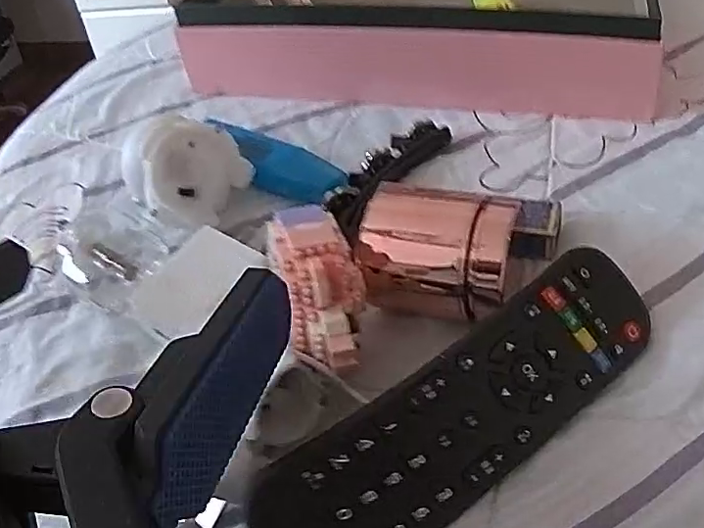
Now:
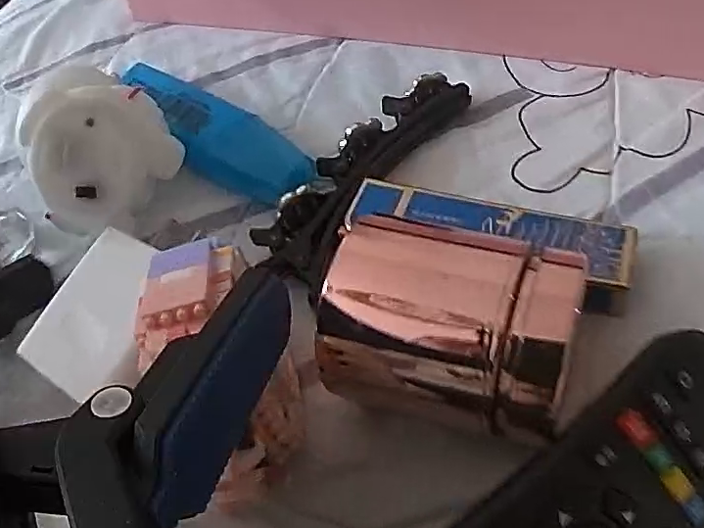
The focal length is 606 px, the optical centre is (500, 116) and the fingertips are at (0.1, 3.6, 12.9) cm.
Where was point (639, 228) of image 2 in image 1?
[564, 205]
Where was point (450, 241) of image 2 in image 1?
[436, 197]
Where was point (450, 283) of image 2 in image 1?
[436, 219]
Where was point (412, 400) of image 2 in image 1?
[417, 293]
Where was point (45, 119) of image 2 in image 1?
[161, 141]
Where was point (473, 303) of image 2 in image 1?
[449, 228]
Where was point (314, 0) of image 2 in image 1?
[334, 75]
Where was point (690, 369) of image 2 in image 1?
[588, 267]
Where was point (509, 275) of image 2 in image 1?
[470, 213]
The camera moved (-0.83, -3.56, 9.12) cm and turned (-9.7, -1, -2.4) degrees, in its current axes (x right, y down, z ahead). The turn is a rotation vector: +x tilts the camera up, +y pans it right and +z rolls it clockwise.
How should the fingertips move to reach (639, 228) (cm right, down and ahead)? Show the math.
Same point in image 1: (564, 205)
Lens distortion: small
With the camera's turn undone = (564, 205) rotated by (9.7, 1, 2.4) degrees = (572, 105)
Shift in y = 105 - 228 = -123 px
Pixels from centre = 105 - 116 = -11 px
Depth = (focal length × move down - pixels from centre × move ahead) / shift = (606 × (-3.56) - (-11) × 9.12) / (-123) = (-2157.36 - (-100.32)) / (-123) = -2057.04 / (-123) = 16.7 cm
Right of the camera ≈ 4.0 cm
Down from the camera ≈ 3.2 cm
Offset = (right, down, depth) - fingertips = (4.0, 3.2, 16.7) - (0.1, 3.6, 12.9) = (3.9, -0.4, 3.8) cm
Between the fingers? no
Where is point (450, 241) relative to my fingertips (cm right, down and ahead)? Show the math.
Same point in image 1: (436, 197)
Lens distortion: small
With the camera's turn undone = (436, 197) rotated by (9.7, 1, 2.4) degrees = (446, 91)
Shift in y = 91 - 241 = -150 px
Pixels from centre = 91 - 116 = -25 px
Depth = (focal length × move down - pixels from centre × move ahead) / shift = (606 × (-3.56) - (-25) × 9.12) / (-150) = (-2157.36 - (-228)) / (-150) = -1929.36 / (-150) = 12.9 cm
Right of the camera = (x - centre x) × depth / focal length = (450 - 500) × 12.9 / 606 = -1.1 cm
Down from the camera = (y - centre y) × depth / focal length = (241 - 116) × 12.9 / 606 = 2.7 cm
Offset = (right, down, depth) - fingertips = (-1.1, 2.7, 12.9) - (0.1, 3.6, 12.9) = (-1.2, -0.9, 0.0) cm
Between the fingers? yes
